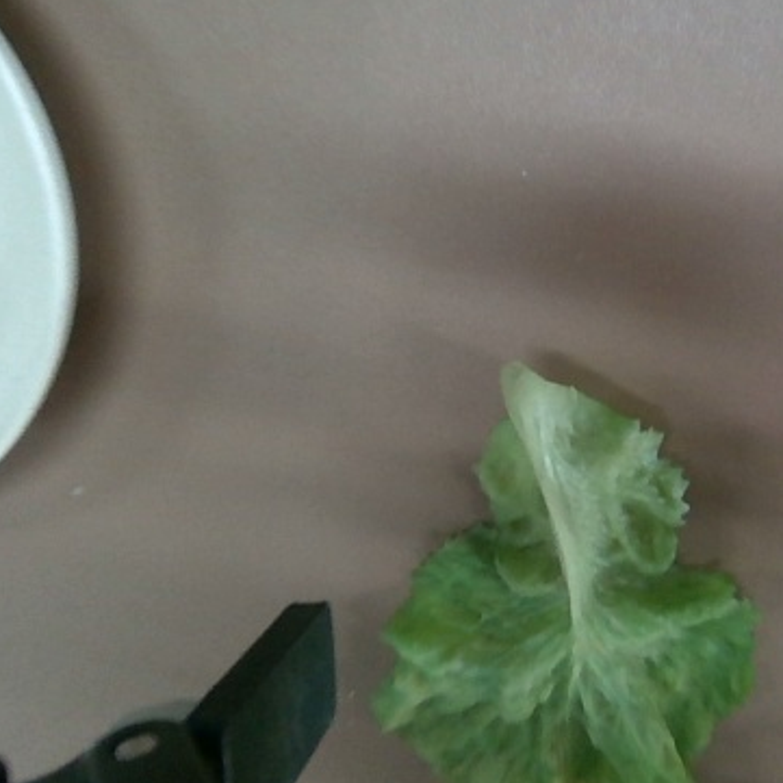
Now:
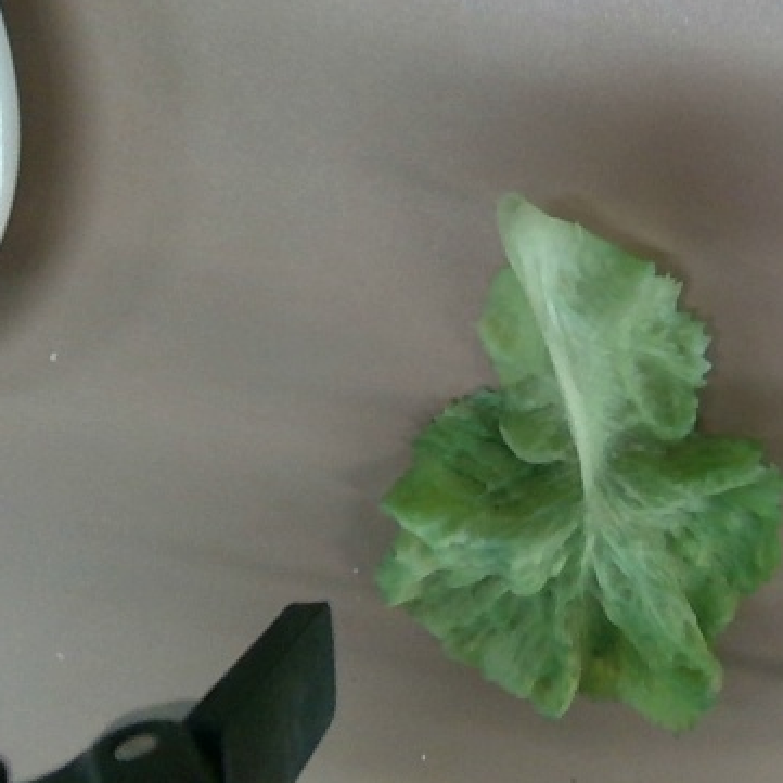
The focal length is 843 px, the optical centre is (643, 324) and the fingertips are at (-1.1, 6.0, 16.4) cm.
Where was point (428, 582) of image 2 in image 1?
[422, 707]
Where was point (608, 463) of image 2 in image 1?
[595, 596]
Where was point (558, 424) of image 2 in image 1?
[549, 559]
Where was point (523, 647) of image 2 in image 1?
[510, 771]
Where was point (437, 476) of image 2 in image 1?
[434, 606]
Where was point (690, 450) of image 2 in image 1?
[670, 583]
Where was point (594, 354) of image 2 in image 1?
[584, 500]
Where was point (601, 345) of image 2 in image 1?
[591, 492]
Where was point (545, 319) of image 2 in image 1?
[542, 471]
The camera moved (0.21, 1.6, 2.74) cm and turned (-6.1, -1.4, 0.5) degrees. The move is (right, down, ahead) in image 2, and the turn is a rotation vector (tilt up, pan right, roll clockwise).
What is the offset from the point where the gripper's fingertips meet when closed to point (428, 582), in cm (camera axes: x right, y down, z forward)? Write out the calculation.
In image 1: (422, 707)
Lens distortion: small
Without the rotation = (422, 707) rotated by (6.1, 1.4, -0.5) degrees = (455, 603)
Disparity in x = 455 − 428 = 27 px
Pixels from centre = 455 − 643 = -188 px
Depth = (focal length × move right − pixels from centre × move ahead) ÷ disparity = (843 × 0.21 − (-188) × 2.74) ÷ 27 = (177.03 − (-515.12)) ÷ 27 = 692.15 ÷ 27 = 25.6 cm
Right of the camera = (x − centre x) × depth ÷ focal length = (428 − 643) × 25.6 ÷ 843 = -6.5 cm
Down from the camera = (y − centre y) × depth ÷ focal length = (582 − 324) × 25.6 ÷ 843 = 7.8 cm
From the fingertips = (right, down, depth) − fingertips = (-6.5, 7.8, 25.6) − (-1.1, 6.0, 16.4) = (-5.4, 1.8, 9.2) cm
Between the fingers? no
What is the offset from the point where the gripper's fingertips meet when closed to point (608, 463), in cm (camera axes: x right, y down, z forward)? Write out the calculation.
In image 1: (595, 596)
Lens distortion: small
Without the rotation = (595, 596) rotated by (6.1, 1.4, -0.5) degrees = (619, 500)
Disparity in y = 500 − 463 = 37 px
Pixels from centre = 500 − 324 = 176 px
Depth = (focal length × move down − pixels from centre × move ahead) ÷ disparity = (843 × 1.6 − 176 × 2.74) ÷ 37 = (1348.8 − 482.24) ÷ 37 = 866.56 ÷ 37 = 23.4 cm
Right of the camera = (x − centre x) × depth ÷ focal length = (608 − 643) × 23.4 ÷ 843 = -1.0 cm
Down from the camera = (y − centre y) × depth ÷ focal length = (463 − 324) × 23.4 ÷ 843 = 3.9 cm
From the fingertips = (right, down, depth) − fingertips = (-1.0, 3.9, 23.4) − (-1.1, 6.0, 16.4) = (0.1, -2.1, 7.0) cm
Between the fingers? no
